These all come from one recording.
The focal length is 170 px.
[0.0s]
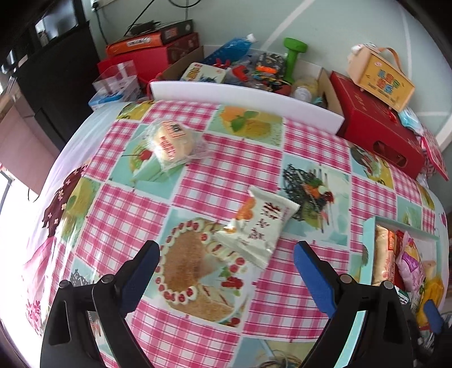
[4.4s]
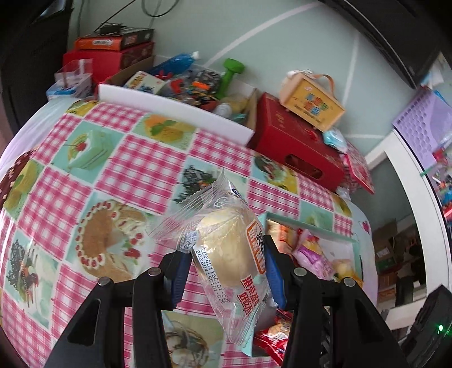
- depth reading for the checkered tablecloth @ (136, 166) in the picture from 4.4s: 259 mm
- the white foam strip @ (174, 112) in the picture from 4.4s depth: 342 mm
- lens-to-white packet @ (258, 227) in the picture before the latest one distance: 183 mm
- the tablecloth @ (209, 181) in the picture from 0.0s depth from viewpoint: 228 mm
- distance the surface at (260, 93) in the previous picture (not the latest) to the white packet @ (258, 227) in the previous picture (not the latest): 237 mm
